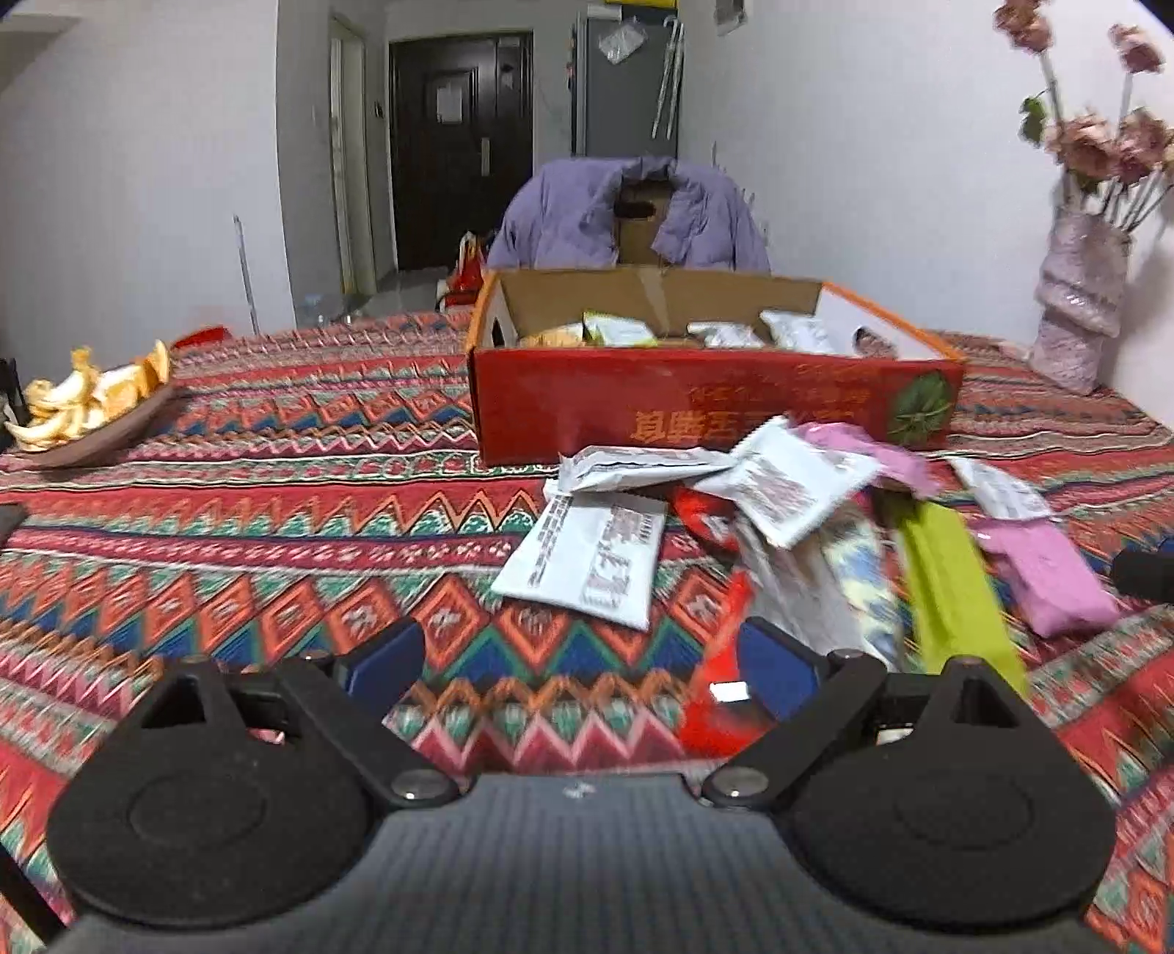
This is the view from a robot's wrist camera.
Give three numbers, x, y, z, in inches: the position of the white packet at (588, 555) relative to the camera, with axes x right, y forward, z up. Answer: [0.1, 9.1, -1.1]
